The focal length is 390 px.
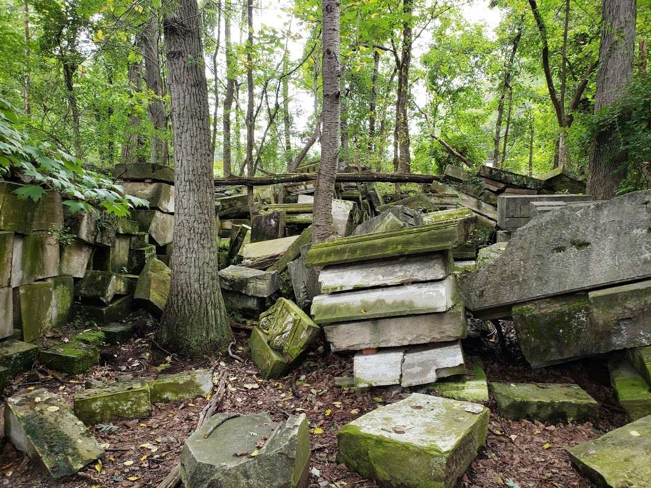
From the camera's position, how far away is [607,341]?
3.38 metres

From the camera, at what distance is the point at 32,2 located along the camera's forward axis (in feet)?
25.2

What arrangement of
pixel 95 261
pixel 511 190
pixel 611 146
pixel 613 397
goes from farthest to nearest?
pixel 511 190 > pixel 611 146 > pixel 95 261 > pixel 613 397

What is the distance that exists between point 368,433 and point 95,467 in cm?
183

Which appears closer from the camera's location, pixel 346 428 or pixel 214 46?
pixel 346 428

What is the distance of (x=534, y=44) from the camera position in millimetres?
10492

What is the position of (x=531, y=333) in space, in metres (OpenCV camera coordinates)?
(1.88, 0.82, 3.58)

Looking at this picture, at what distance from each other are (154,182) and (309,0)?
3988 mm

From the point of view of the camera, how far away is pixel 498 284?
12.4ft

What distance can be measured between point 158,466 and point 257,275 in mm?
2756

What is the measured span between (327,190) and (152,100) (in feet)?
20.5

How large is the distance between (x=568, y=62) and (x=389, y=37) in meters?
4.80

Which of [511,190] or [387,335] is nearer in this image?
[387,335]

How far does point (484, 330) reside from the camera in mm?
4797

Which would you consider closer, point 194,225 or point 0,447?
point 0,447

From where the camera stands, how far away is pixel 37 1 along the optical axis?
7590mm

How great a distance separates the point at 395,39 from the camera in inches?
440

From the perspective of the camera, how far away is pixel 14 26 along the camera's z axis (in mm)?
9891

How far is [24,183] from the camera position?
3990 millimetres

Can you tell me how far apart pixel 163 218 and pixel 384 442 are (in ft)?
16.8

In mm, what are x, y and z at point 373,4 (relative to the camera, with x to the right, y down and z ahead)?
(837, -4187, 6844)

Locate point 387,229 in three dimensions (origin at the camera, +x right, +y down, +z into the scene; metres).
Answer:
(0.76, -0.18, 4.79)

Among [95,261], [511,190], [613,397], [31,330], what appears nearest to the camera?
[613,397]
